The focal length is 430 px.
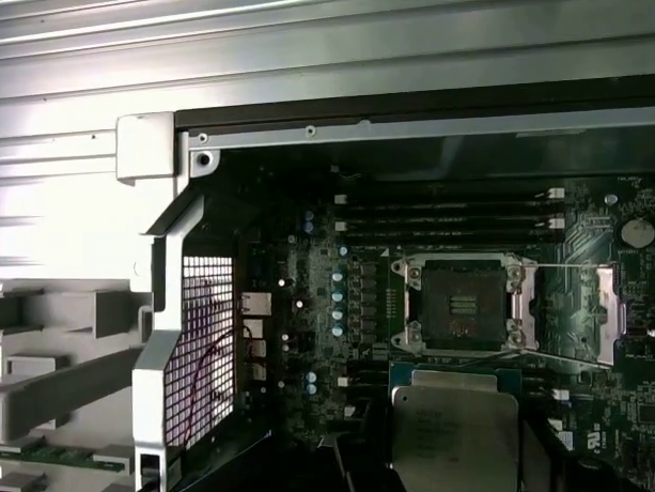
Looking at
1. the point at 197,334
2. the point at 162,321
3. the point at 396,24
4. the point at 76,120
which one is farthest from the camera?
the point at 76,120

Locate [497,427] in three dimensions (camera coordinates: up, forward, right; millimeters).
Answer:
(-51, 117, 48)

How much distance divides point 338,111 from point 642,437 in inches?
11.72

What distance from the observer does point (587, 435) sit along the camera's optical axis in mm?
290

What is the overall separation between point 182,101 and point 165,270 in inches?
8.62

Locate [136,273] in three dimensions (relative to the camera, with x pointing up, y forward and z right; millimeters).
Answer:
(-14, 211, -97)

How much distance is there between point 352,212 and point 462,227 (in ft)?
0.264

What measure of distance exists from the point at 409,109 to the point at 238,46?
0.252 metres

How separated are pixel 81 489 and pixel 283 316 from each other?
0.850ft

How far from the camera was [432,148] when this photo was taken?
209 millimetres

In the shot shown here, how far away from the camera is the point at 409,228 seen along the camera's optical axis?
315 mm

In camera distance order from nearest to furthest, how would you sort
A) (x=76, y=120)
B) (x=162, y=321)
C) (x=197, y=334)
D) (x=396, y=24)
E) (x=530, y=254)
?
(x=162, y=321) → (x=197, y=334) → (x=530, y=254) → (x=396, y=24) → (x=76, y=120)

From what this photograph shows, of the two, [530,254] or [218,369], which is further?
[530,254]

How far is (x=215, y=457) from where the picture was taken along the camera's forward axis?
0.831ft

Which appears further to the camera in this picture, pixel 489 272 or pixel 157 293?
pixel 489 272

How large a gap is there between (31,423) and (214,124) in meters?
0.217

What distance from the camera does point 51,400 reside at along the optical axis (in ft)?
0.877

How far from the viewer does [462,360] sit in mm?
306

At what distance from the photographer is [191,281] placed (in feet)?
0.775

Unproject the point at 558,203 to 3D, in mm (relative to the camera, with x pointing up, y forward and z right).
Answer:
(29, 294, 159)

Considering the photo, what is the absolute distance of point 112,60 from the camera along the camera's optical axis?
38.9cm

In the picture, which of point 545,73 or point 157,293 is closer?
point 157,293

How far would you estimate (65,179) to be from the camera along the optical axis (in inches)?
15.64
